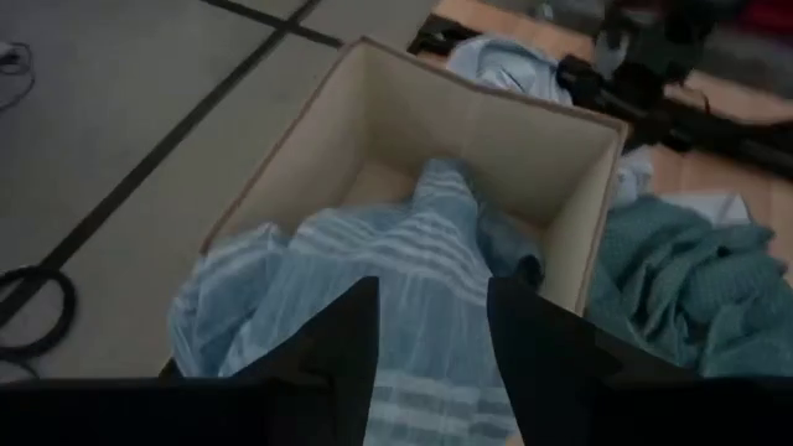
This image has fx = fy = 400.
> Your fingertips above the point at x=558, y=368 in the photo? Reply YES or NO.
YES
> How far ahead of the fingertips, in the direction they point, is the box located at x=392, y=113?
about 397 mm
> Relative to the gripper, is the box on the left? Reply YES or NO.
YES
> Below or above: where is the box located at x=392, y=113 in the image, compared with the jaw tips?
above
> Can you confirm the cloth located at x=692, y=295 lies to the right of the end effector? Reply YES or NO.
YES
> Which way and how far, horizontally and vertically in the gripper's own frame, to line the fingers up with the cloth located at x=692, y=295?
302 mm right; 158 mm down
